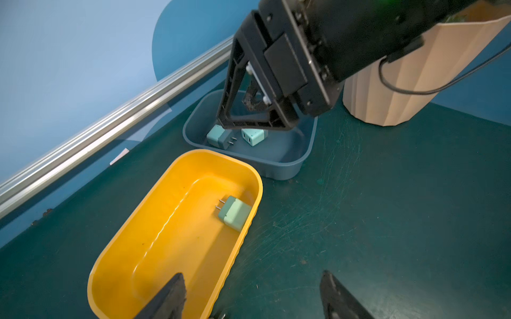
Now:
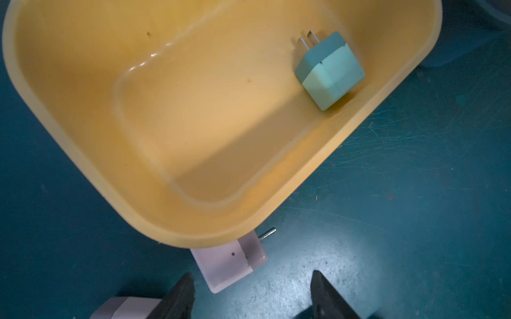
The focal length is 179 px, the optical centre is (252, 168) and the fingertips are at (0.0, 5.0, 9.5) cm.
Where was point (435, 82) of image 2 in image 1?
[301, 180]
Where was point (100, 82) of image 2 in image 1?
[122, 284]
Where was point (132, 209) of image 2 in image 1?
out of view
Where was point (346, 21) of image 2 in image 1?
[238, 182]
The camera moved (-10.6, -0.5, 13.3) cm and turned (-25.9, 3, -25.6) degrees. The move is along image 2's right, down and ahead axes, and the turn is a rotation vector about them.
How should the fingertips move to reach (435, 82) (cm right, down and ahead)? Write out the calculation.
Match in image 1: (301, 180)
Lens distortion: small
Without the rotation = (301, 180) rotated by (25.9, -3, 25.6) degrees = (301, 118)
Shift in x = 301 - 435 = -134 px
Pixels from centre = 301 - 252 = 49 px
Depth = (focal length * move right - pixels from centre * move ahead) / shift = (179 * (-10.6) - 49 * 13.3) / (-134) = (-1897.4 - 651.7) / (-134) = -2549.1 / (-134) = 19.0 cm
Right of the camera: about 19.5 cm
Down from the camera: about -8.7 cm
Offset = (right, down, depth) - fingertips = (19.5, -8.7, 19.0) - (0.0, 5.0, 9.5) = (19.5, -13.7, 9.5) cm
If I closed now, would that point be between the fingertips? no
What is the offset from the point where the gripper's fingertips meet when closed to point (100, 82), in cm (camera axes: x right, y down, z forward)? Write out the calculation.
Match in image 1: (122, 284)
Lens distortion: small, but non-square pixels can throw off triangulation
Estimated depth: about 12.5 cm
Right of the camera: about -10.7 cm
Down from the camera: about -5.7 cm
Offset = (right, down, depth) - fingertips = (-10.7, -5.7, 12.5) - (0.0, 5.0, 9.5) = (-10.7, -10.7, 3.0) cm
If I closed now, would that point be between the fingertips? no
